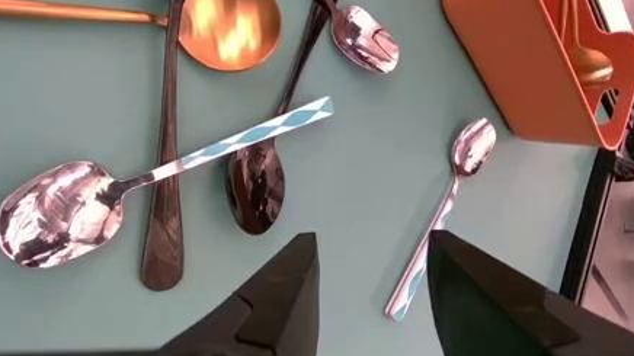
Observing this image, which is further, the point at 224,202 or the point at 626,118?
the point at 626,118

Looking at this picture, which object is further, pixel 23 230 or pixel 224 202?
pixel 224 202

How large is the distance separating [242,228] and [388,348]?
0.501 feet

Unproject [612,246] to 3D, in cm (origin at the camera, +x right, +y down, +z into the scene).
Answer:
(202.8, 46.8, 318.7)

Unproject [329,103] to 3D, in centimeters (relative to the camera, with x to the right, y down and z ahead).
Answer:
(0.7, -4.3, 27.4)

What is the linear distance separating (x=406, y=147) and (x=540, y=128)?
5.45 inches

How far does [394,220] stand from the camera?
0.33 metres

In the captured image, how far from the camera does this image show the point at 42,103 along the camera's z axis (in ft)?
0.63

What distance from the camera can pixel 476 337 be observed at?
78 mm

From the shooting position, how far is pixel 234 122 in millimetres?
249

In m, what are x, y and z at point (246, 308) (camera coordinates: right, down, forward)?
(-0.010, 0.019, 0.069)

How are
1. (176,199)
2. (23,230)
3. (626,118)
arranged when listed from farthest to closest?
(626,118) → (176,199) → (23,230)

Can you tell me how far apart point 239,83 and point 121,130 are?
0.07m

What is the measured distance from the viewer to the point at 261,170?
24.4cm

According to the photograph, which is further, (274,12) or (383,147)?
(383,147)

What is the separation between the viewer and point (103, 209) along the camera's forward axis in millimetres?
193

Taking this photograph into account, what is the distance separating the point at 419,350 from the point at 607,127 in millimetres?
254

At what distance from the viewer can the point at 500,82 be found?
1.263 feet

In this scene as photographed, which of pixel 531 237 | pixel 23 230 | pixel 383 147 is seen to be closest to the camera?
pixel 23 230

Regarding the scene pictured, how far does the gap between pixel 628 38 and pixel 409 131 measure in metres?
0.26

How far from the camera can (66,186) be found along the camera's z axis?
7.22 inches

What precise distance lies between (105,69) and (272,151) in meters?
0.09

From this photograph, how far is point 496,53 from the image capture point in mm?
363
